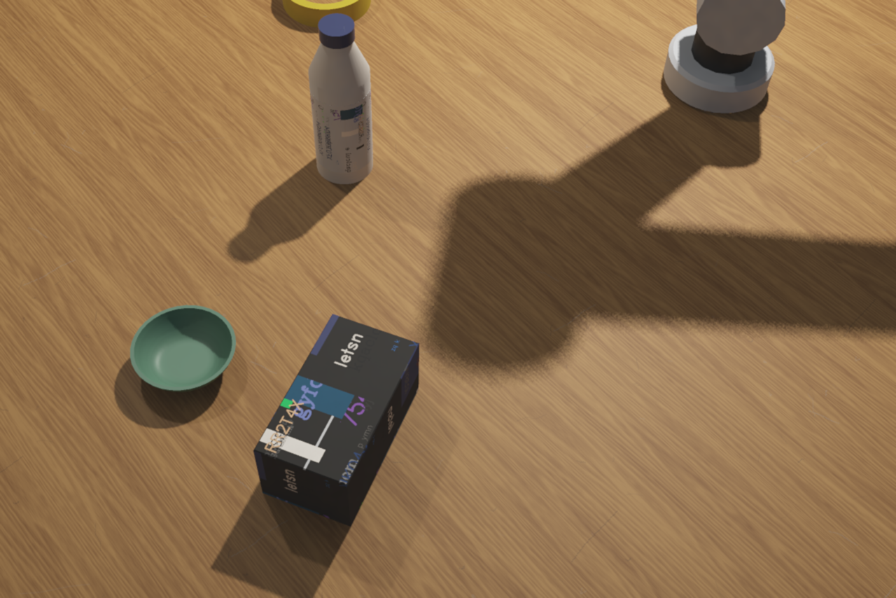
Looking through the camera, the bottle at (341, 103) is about 37.0 inches away.
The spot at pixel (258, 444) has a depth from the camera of 30.5 inches.
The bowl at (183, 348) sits 35.2 inches from the camera.
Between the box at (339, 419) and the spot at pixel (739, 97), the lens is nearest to the box at (339, 419).
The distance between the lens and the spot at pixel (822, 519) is 32.4 inches.
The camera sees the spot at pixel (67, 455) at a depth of 32.9 inches.
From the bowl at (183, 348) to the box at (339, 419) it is 7.1 inches.
